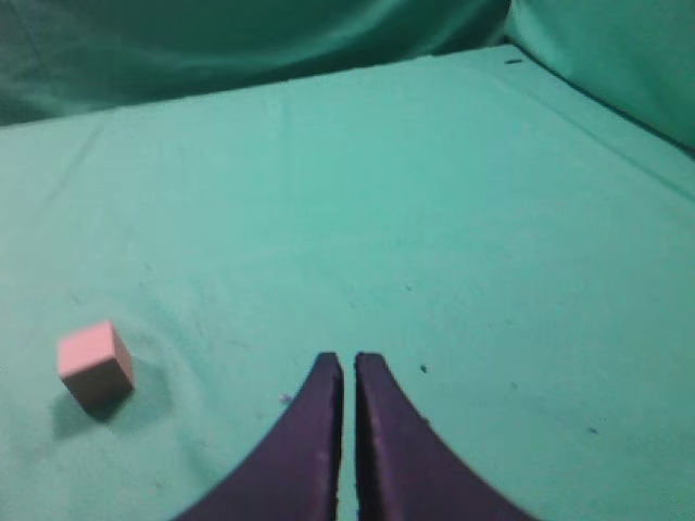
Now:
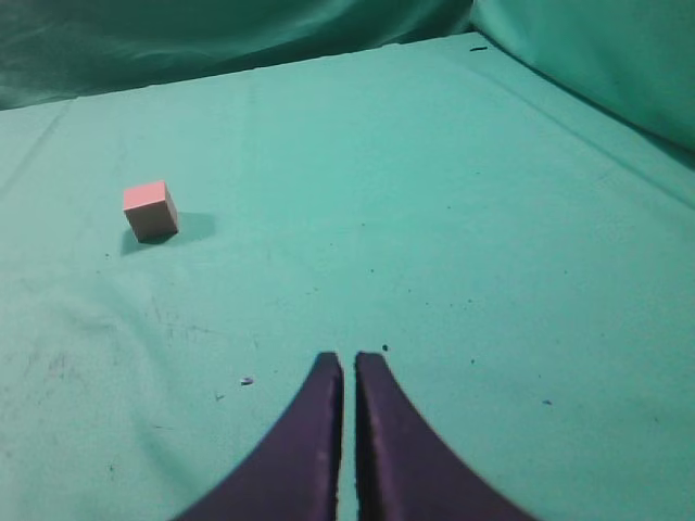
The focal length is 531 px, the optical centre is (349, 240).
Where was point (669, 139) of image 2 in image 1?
out of view
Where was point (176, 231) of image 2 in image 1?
hidden
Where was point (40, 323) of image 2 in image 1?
hidden
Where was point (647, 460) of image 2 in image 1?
out of view
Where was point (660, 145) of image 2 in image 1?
out of view
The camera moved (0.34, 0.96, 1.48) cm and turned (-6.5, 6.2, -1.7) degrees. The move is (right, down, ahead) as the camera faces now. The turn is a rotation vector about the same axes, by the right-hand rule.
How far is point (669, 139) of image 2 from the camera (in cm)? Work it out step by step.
Match in image 1: out of view, so can't triangulate
Depth ≈ 40.3 cm
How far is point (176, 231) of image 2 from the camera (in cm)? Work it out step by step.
Match in image 1: hidden, so can't triangulate
Depth ≈ 40.8 cm
